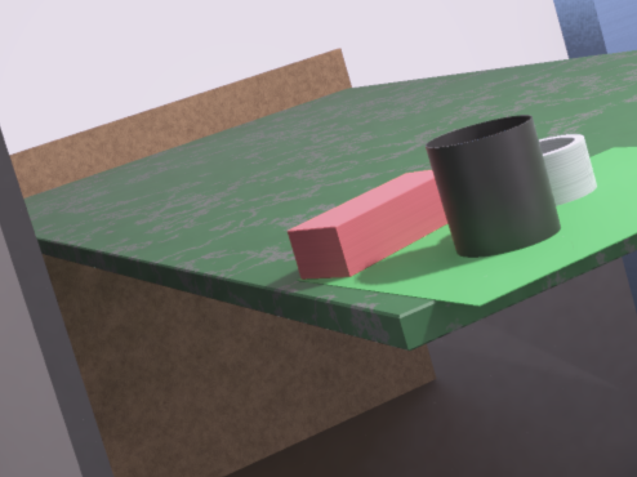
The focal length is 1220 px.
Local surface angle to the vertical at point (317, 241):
0°
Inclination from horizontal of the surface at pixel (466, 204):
89°
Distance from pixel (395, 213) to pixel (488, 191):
15 cm
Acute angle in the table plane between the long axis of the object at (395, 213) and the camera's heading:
47°
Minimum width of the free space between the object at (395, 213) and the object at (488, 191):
7 cm
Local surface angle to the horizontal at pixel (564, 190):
90°
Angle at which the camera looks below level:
11°
